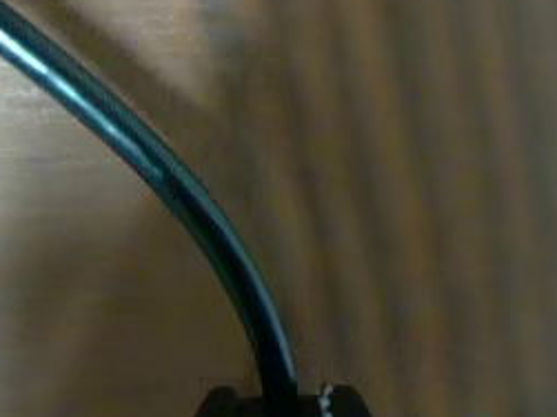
Depth reading at pixel <54, 340>? Give it in millimeters. No need to be exact.
=> 90
Pixel <61, 358> is how far from the camera? Give it in millimeters. No need to be exact.
=> 91
checking depth order, pixel <14, 320> or pixel <555, 316> nearer the camera?
=> pixel <14, 320>
Tell me the distance from the viewpoint to pixel <456, 3>. Give it in millimeters. No need to be exact.
=> 98
Give the depth of pixel <389, 187> relative to the camera. Give it in millimeters. No need to be exact.
=> 102
Estimate how far from the lens pixel <154, 78> is. Give it in millimeters. No need to be exact.
=> 86
